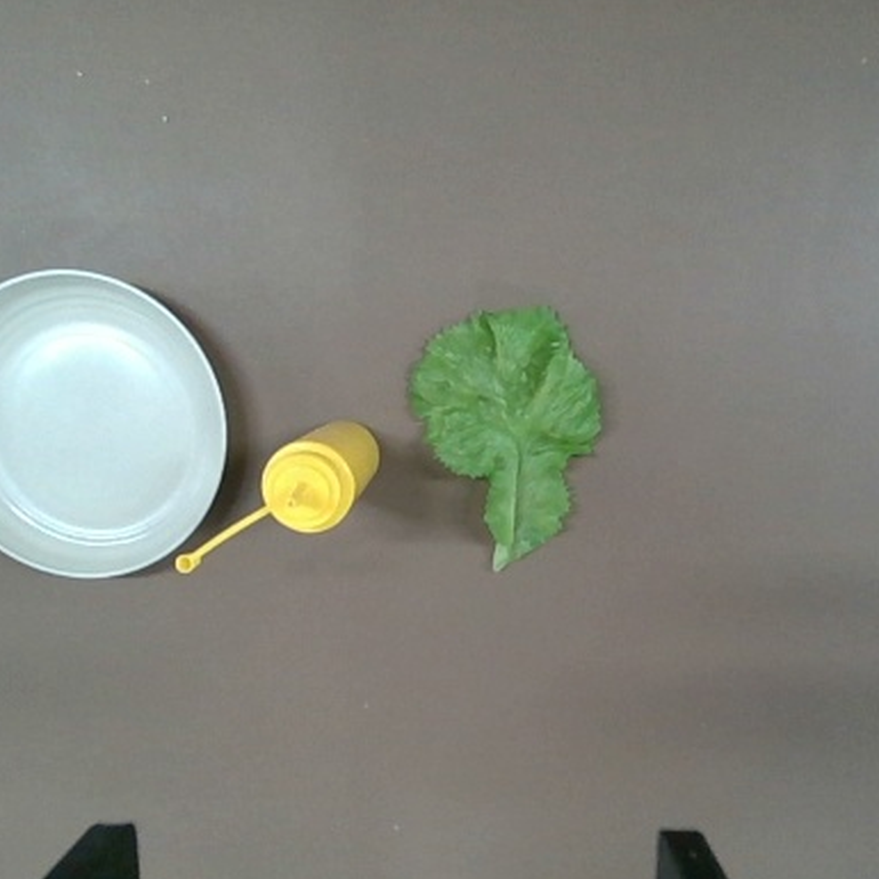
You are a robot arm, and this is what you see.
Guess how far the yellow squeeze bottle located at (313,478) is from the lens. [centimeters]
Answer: Around 43.6 cm
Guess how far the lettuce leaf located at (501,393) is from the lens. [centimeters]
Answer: Around 56.3 cm
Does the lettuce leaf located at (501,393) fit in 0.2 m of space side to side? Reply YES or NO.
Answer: YES
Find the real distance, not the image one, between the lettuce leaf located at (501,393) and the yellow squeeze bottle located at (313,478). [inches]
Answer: Around 6.7 in
